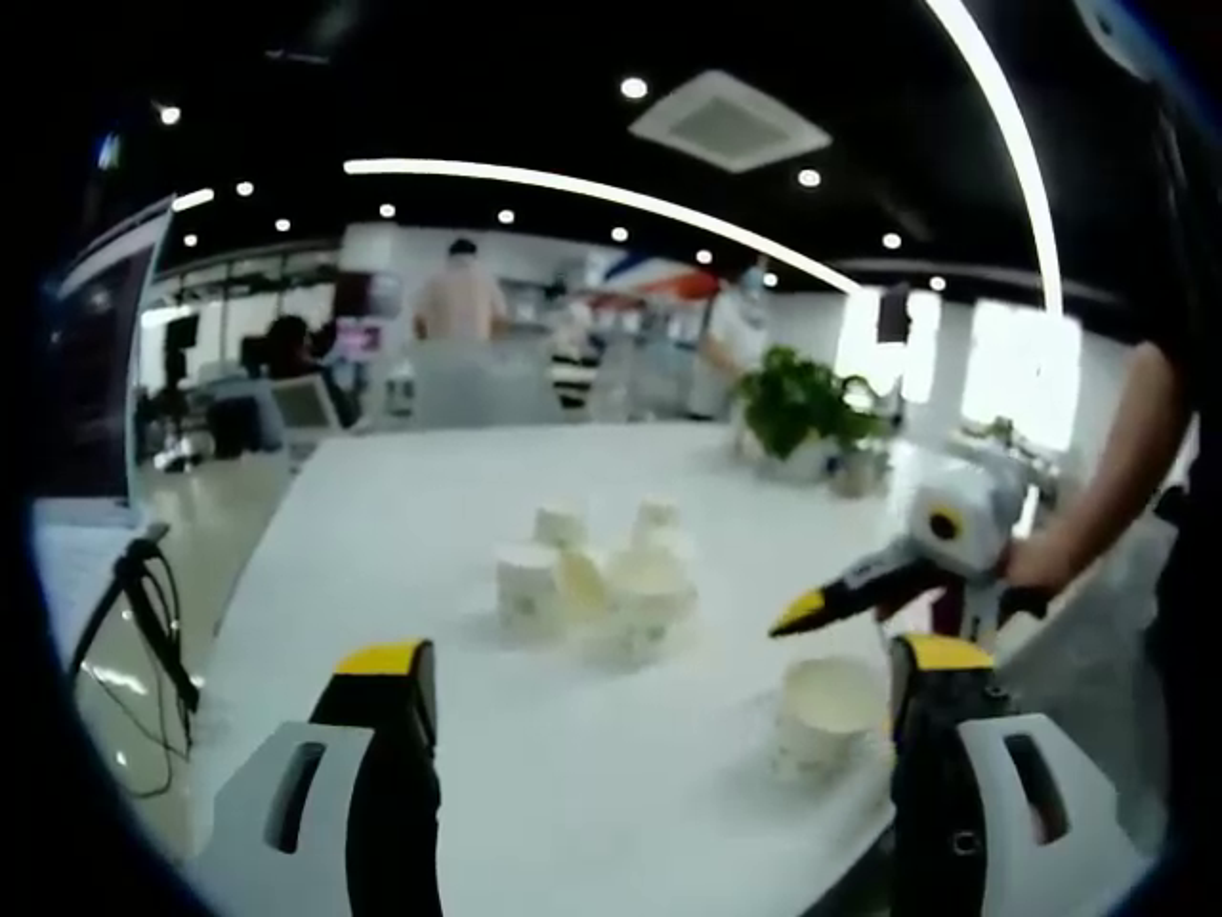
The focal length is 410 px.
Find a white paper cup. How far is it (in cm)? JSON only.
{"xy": [558, 520], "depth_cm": 42.2}
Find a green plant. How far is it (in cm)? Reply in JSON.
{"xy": [795, 396], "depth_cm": 81.0}
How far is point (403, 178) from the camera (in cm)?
321.8
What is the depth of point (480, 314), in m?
2.194
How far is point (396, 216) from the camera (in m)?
3.495
